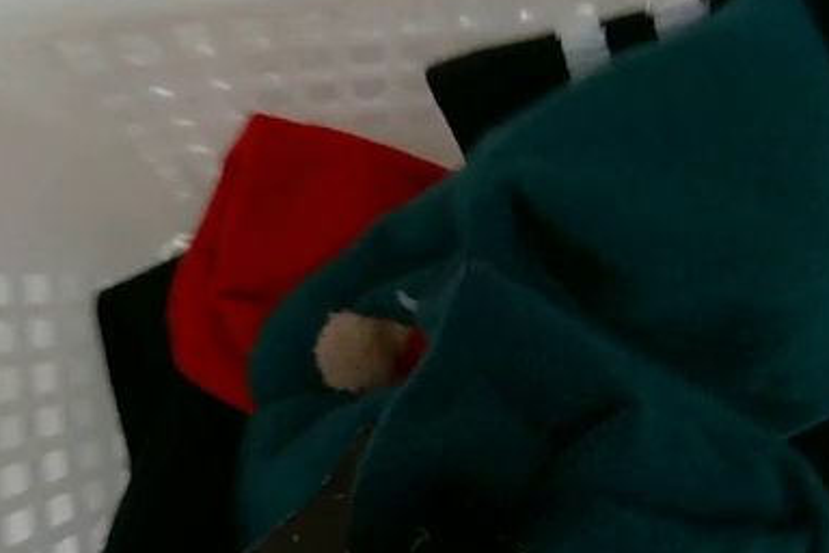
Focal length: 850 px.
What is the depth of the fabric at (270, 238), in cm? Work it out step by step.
Real size ≈ 6.8 cm
Edges: (173, 356), (355, 137)
Apparent size = sqrt((355 - 173)^2 + (356 - 137)^2) = 285 px
Distance from the camera = focal length * real size / apparent size = 850 * 6.8 / 285 = 20.3 cm
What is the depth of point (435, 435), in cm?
10.7
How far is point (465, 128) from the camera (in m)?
0.17
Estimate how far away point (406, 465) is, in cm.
10.6
